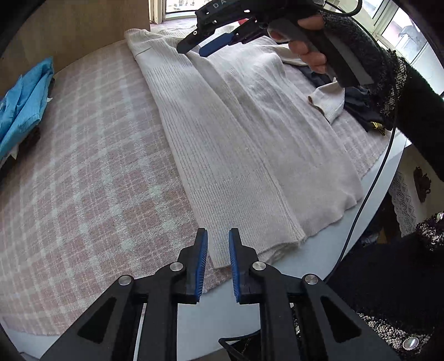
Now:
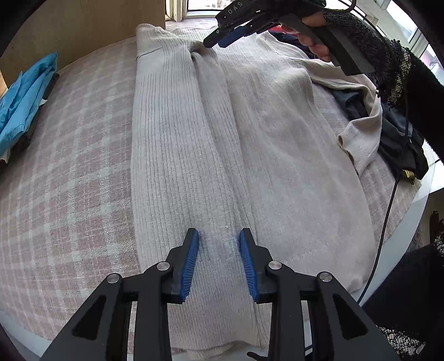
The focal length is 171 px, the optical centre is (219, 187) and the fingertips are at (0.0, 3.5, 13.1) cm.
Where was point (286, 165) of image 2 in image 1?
[273, 116]
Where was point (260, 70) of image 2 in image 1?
[241, 57]
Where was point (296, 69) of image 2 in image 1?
[269, 53]
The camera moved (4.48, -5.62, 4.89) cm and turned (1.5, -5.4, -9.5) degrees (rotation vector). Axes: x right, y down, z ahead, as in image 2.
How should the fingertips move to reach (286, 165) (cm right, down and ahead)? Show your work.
Match in image 1: (273, 116)
Lens distortion: too large to triangulate
Depth ≈ 16.5 cm
Right of the camera ≈ 6.8 cm
Down from the camera ≈ -2.3 cm
Offset = (right, down, depth) − fingertips = (6.8, -2.3, 16.5) − (0.0, 3.5, 13.1) = (6.8, -5.8, 3.4) cm
Between the fingers? no
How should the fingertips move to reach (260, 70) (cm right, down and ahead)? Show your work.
Match in image 1: (241, 57)
Lens distortion: too large to triangulate
Depth ≈ 20.9 cm
Right of the camera ≈ 6.1 cm
Down from the camera ≈ -17.8 cm
Offset = (right, down, depth) − fingertips = (6.1, -17.8, 20.9) − (0.0, 3.5, 13.1) = (6.1, -21.3, 7.8) cm
Between the fingers? no
